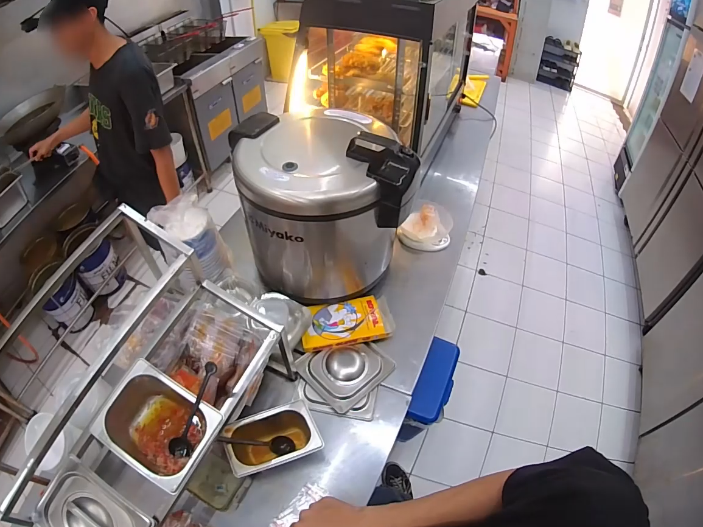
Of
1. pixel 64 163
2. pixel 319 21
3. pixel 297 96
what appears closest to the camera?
pixel 319 21

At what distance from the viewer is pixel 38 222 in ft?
5.946

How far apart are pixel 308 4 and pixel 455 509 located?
1136 mm

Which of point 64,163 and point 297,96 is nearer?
point 297,96

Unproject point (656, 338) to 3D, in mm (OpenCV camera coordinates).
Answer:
(1665, 443, 1501)

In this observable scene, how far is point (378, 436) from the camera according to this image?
2.436ft

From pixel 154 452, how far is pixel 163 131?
897mm

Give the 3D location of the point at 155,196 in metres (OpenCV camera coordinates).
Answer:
(-0.649, -0.214, 1.102)

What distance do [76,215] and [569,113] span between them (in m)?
4.951

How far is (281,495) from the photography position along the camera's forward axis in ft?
2.140

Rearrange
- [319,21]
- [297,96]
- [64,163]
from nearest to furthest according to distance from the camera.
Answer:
1. [319,21]
2. [297,96]
3. [64,163]

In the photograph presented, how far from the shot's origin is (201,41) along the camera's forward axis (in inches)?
81.88

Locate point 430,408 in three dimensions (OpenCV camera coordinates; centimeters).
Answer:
(25.7, 47.0, 112.7)

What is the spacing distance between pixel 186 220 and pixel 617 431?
2162mm

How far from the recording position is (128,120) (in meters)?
0.889

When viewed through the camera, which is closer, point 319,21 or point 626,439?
point 319,21

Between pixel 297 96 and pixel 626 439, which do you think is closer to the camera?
pixel 297 96

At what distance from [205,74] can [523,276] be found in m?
2.355

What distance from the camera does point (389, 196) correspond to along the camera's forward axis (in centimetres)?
71.3

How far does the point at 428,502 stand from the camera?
439mm

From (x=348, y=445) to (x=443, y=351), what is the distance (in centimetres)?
59.0

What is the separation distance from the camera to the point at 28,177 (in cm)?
138.4

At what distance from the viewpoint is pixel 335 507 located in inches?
18.24
